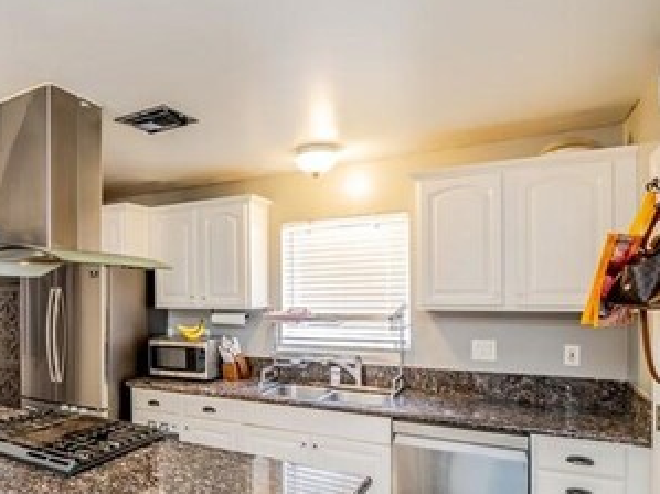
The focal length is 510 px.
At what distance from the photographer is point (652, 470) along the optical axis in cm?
253

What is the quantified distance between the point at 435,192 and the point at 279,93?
1244 mm

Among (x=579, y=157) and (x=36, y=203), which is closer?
(x=36, y=203)

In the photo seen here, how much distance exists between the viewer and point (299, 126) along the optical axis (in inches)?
117

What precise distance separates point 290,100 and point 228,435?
2105 millimetres

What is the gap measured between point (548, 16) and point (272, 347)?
264 cm

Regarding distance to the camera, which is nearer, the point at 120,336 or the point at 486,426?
the point at 486,426

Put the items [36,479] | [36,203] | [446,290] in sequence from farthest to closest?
[446,290] → [36,203] → [36,479]

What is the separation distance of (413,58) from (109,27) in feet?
3.86

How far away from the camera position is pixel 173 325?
4.15m

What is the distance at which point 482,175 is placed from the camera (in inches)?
127

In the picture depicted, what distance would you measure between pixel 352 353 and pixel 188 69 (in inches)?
88.9

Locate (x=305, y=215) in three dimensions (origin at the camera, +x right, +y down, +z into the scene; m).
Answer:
(-0.24, -0.22, 3.93)

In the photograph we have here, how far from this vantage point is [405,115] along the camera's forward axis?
293 cm

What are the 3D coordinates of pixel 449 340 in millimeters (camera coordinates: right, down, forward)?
(693, 624, 3516)

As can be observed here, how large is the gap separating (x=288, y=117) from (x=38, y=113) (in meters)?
1.25

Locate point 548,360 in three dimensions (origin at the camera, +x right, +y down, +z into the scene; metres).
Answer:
(1.19, 0.69, 3.32)

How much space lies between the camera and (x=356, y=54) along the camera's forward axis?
2153 millimetres

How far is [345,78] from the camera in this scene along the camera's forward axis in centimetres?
237

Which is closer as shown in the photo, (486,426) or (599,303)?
(599,303)

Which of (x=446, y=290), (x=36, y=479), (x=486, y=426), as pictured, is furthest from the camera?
(x=446, y=290)

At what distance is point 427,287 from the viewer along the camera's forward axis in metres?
3.30

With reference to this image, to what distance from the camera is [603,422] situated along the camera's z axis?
9.47ft
